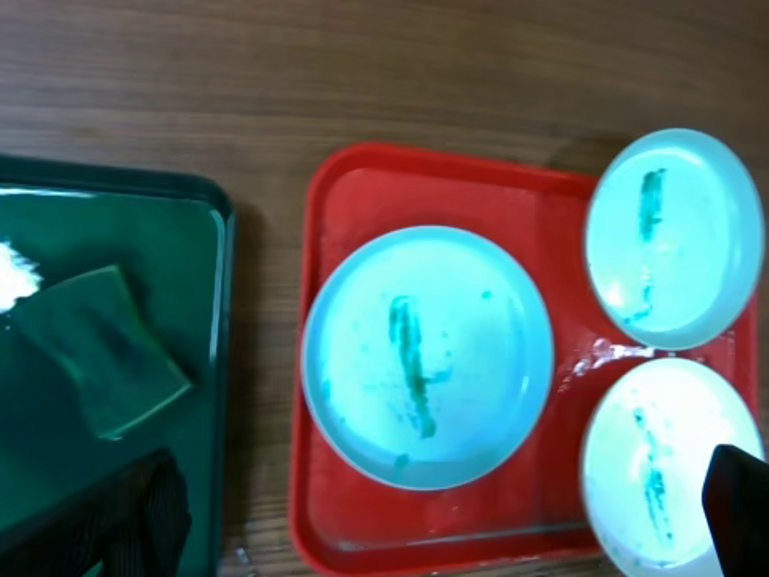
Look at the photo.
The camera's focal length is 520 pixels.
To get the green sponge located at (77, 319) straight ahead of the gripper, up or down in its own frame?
down
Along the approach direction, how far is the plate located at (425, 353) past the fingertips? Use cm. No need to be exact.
25cm
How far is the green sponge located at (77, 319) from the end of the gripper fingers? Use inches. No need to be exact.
12in
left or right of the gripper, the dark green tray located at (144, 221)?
left
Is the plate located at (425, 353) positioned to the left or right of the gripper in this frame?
left
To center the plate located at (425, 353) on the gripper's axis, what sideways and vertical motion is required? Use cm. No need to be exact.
2cm to the left, 14cm down
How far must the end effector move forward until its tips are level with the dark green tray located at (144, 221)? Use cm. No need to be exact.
24cm
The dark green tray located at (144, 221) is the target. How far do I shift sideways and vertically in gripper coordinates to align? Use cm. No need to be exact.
19cm to the left, 3cm down
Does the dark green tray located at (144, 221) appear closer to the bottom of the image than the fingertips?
no
